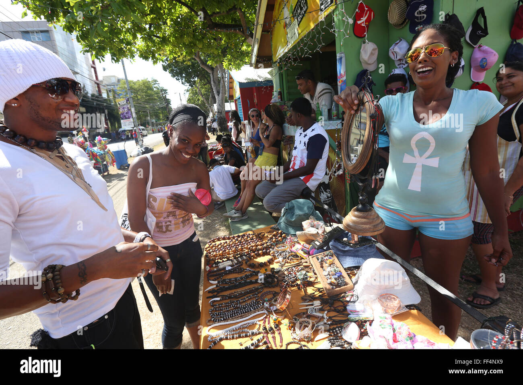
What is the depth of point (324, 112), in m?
4.875
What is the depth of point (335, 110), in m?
4.754
